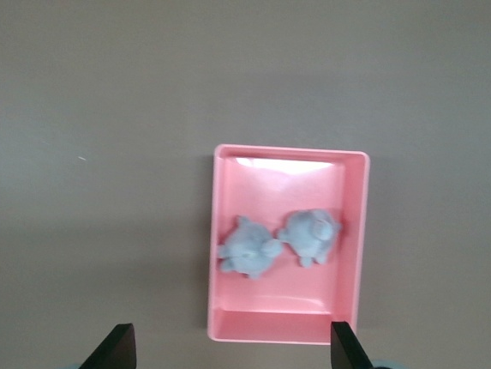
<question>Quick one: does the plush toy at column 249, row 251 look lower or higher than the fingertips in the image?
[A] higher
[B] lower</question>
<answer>[A]</answer>
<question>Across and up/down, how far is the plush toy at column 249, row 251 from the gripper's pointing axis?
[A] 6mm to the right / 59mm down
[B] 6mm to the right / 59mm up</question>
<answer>[A]</answer>
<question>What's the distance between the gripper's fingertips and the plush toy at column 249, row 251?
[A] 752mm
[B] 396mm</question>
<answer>[B]</answer>
